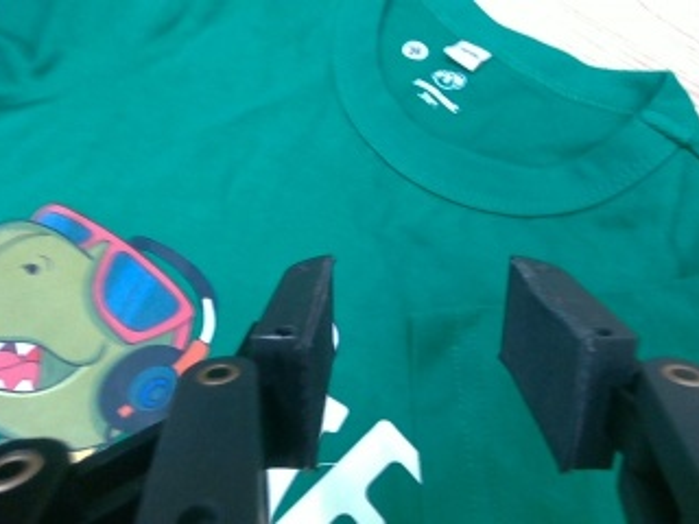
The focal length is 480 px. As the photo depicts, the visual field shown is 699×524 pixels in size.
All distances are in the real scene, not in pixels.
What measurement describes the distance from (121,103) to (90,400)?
120mm

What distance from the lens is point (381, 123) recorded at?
181 millimetres

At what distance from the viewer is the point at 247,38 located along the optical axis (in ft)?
0.68

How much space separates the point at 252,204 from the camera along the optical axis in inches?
7.02

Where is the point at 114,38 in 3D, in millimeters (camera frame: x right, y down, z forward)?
(-104, -100, 217)

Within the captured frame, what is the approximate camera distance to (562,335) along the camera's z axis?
0.07 metres

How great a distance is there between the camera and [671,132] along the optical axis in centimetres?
15.2

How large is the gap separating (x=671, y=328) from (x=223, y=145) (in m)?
0.17

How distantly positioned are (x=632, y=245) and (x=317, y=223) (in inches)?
4.22

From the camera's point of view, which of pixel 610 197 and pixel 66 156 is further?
pixel 66 156

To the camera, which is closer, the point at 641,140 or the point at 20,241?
the point at 641,140

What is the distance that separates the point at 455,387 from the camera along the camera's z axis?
144 millimetres

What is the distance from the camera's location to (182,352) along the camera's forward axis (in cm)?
16.2

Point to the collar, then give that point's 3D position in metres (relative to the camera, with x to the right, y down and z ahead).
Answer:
(507,140), at (0.059, -0.045, 0.171)

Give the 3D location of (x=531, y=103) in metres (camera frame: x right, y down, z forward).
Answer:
(0.069, -0.060, 0.176)

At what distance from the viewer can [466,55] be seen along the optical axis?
0.19 meters

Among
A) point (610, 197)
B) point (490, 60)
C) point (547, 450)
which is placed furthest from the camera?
point (490, 60)

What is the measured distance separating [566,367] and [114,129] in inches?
7.70
